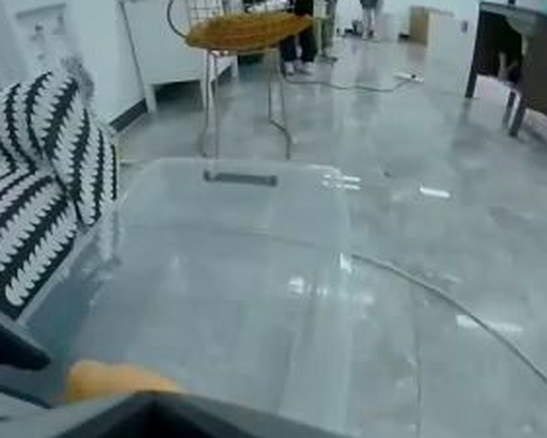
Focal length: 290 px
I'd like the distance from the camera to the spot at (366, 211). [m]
1.088 m

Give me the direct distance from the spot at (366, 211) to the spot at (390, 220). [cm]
8.5 cm

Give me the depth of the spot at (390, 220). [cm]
105.5 cm

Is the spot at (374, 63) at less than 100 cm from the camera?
no

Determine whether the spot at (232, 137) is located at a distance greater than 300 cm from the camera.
no

